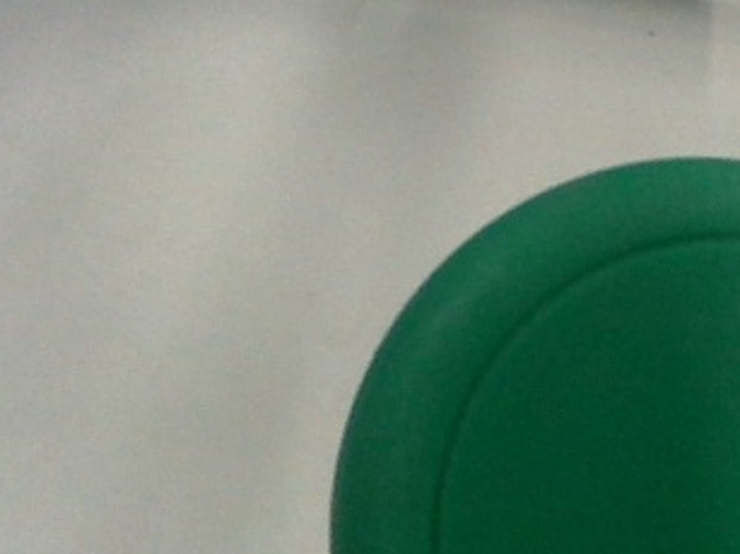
[request] How far is the green button at (x=717, y=516) from me, looking through this camera?
A: 62 mm
B: 40 mm
[reply] A
[request] How far is the spot at pixel (x=459, y=177) from me, looking through this camera?
A: 671 mm
B: 1063 mm
C: 424 mm
D: 1684 mm
[reply] C
[request] How far is the spot at pixel (x=524, y=237) from me, looking through this camera?
A: 33 mm
B: 68 mm
[reply] B
[request] How far is the spot at pixel (x=275, y=184) from me, looking through this camera?
A: 214 mm
B: 421 mm
C: 829 mm
D: 108 mm
[reply] B
